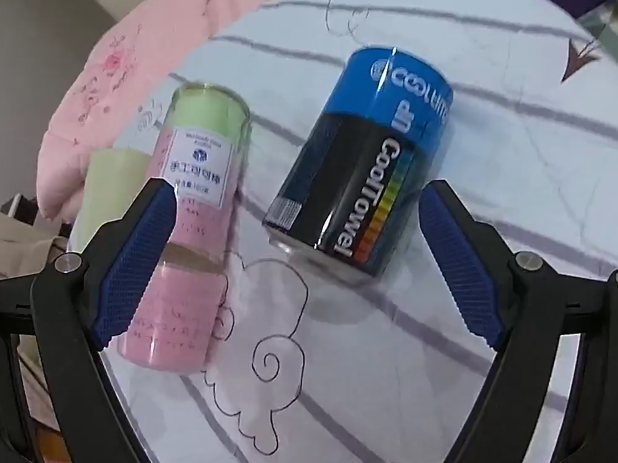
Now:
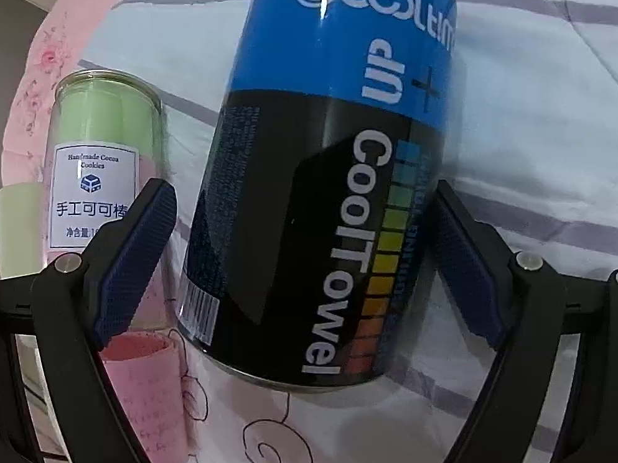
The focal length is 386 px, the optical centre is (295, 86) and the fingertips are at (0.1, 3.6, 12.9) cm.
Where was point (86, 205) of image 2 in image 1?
[194, 168]
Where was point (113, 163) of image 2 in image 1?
[216, 147]
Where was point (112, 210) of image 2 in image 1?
[210, 177]
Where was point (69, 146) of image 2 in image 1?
[187, 127]
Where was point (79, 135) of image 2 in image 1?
[194, 122]
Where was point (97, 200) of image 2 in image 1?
[202, 167]
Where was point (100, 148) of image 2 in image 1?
[210, 134]
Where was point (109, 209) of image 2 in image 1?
[208, 175]
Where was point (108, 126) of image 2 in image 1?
[216, 122]
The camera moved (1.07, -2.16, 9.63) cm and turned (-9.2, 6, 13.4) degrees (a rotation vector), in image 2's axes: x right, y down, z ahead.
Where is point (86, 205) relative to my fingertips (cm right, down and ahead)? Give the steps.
In image 1: (194, 168)
Lens distortion: too large to triangulate
Estimated depth ≈ 14.9 cm
Right of the camera ≈ -9.4 cm
Down from the camera ≈ 5.4 cm
Offset = (right, down, depth) − fingertips = (-9.4, 5.4, 14.9) − (0.1, 3.6, 12.9) = (-9.5, 1.8, 2.0) cm
Between the fingers? no
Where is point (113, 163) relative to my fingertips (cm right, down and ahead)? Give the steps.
In image 1: (216, 147)
Lens distortion: too large to triangulate
Estimated depth ≈ 16.6 cm
Right of the camera ≈ -8.6 cm
Down from the camera ≈ 3.7 cm
Offset = (right, down, depth) − fingertips = (-8.6, 3.7, 16.6) − (0.1, 3.6, 12.9) = (-8.7, 0.1, 3.7) cm
Between the fingers? no
